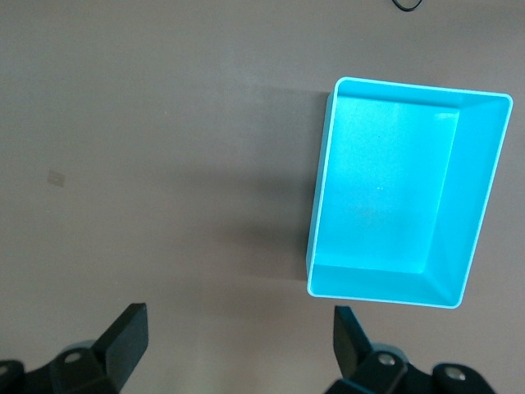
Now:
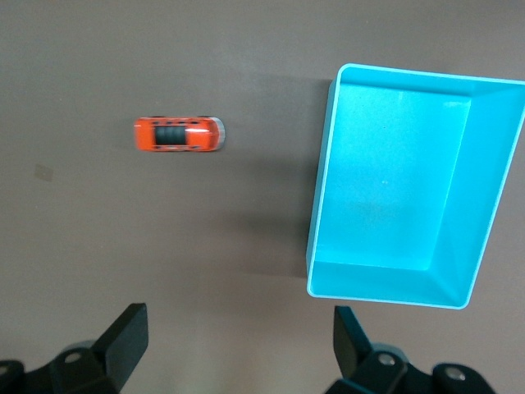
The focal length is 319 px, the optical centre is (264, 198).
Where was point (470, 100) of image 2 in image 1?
[458, 111]
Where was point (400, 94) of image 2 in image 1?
[394, 106]
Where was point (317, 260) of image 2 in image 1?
[316, 263]
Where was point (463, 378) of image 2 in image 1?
on the gripper
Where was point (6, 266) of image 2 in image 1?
[17, 269]
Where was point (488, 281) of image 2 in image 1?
[481, 284]
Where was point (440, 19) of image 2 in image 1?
[428, 37]
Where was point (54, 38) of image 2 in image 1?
[71, 54]
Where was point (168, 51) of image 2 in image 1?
[177, 65]
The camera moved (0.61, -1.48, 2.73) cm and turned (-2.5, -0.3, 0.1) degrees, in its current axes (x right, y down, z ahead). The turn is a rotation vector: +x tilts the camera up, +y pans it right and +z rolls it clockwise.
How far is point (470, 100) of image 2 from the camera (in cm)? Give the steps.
In image 1: (458, 111)
Lens distortion: small
With the camera's turn undone = (458, 111) rotated by (2.5, 0.3, -0.1) degrees = (463, 95)
Parallax in x = 463 − 470 = -7 px, too small to triangulate
Depth by eye ≈ 48.5 cm
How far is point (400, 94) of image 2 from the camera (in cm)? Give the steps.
In image 1: (394, 106)
Lens distortion: small
With the camera's turn undone = (394, 106) rotated by (2.5, 0.3, -0.1) degrees = (398, 90)
Parallax in y = 90 − 94 = -4 px, too small to triangulate
Depth by eye ≈ 48.5 cm
